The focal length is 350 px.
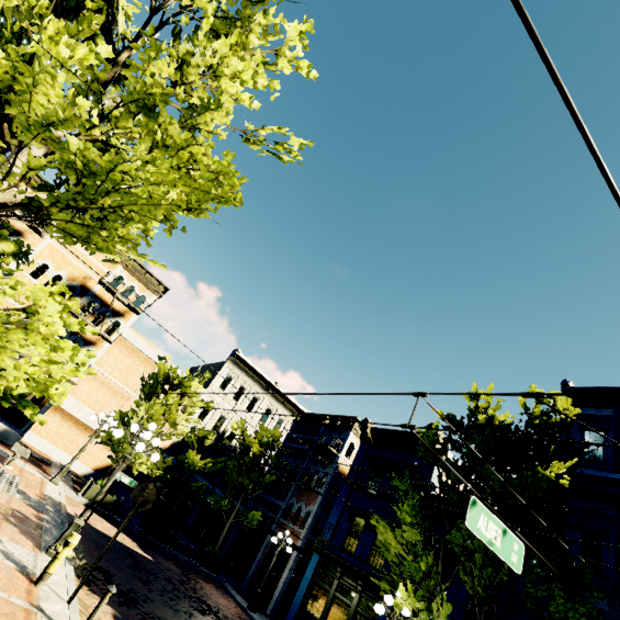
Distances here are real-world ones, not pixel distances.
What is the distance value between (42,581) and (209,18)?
35.0 feet

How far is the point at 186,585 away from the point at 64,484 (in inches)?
301

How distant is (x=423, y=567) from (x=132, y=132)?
1285 cm

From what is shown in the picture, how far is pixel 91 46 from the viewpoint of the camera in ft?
12.4

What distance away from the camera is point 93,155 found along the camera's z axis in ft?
13.0

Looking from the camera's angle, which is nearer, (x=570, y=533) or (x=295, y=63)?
(x=295, y=63)

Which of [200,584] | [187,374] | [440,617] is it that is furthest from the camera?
[187,374]

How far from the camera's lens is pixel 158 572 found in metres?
13.6

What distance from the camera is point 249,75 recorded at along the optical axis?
5.21 m

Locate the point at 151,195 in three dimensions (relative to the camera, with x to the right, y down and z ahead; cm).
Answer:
(-214, -154, 462)

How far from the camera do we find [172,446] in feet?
88.6

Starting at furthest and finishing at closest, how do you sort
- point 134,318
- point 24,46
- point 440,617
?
point 134,318
point 440,617
point 24,46

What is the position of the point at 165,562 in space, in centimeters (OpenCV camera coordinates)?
(-659, 1139, 1567)

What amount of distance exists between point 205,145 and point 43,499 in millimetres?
14277

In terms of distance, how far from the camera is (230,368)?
1216 inches

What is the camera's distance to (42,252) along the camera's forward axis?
21317 mm

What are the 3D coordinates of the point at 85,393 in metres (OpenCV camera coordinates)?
(-15.42, 5.68, 23.34)

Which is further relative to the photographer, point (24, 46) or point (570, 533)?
point (570, 533)

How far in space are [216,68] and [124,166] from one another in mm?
2174

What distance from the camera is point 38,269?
21195mm

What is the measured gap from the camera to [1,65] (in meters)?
3.27

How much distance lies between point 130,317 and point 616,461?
86.1ft

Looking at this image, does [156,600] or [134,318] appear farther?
[134,318]
